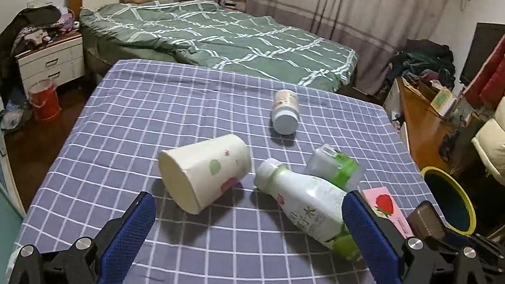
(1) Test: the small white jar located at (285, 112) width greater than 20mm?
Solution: Yes.
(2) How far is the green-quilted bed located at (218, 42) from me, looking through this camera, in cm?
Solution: It's roughly 126.1cm from the lens.
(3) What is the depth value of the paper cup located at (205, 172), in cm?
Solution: About 21.1cm from the camera.
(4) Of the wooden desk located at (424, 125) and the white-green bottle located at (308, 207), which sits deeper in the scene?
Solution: the wooden desk
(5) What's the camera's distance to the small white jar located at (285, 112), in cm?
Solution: Estimated at 35.7cm.
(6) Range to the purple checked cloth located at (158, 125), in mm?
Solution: That's 332mm.
